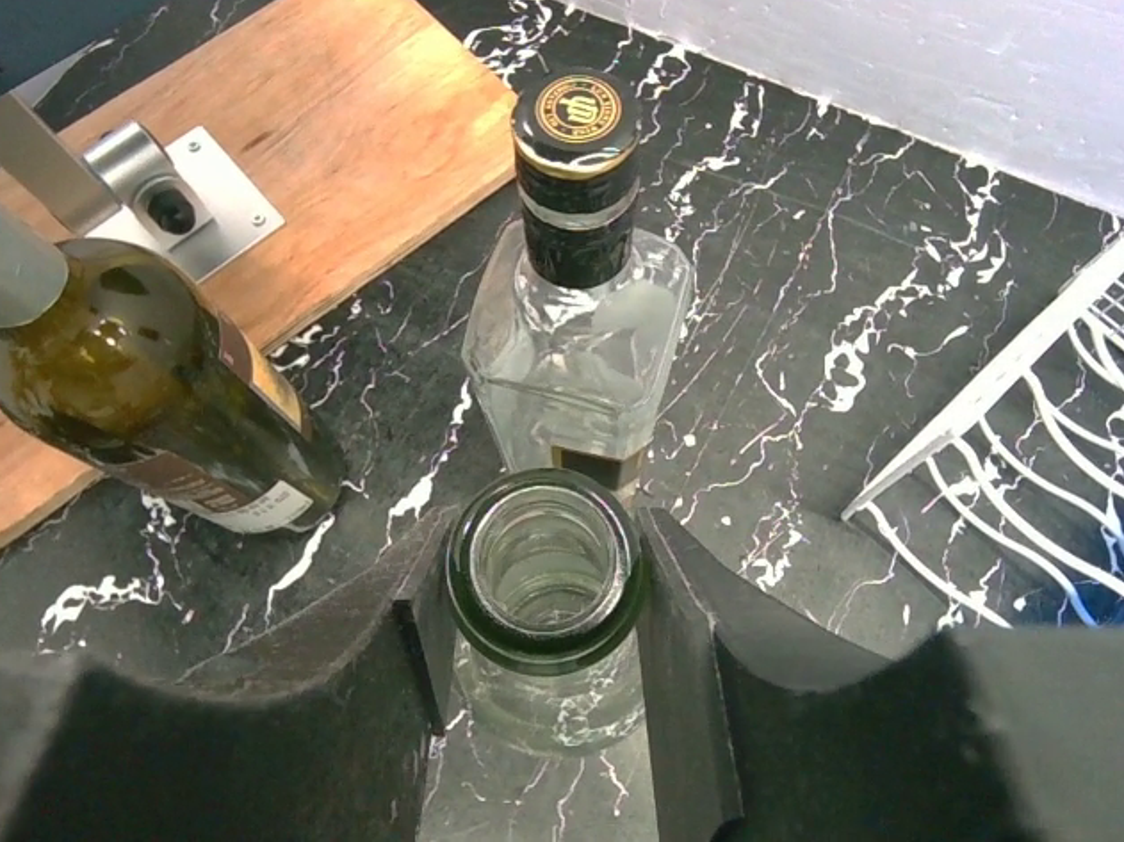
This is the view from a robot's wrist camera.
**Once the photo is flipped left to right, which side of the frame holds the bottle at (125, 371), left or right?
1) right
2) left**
1) right

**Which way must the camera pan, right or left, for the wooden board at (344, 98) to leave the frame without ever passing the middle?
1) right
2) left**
1) right

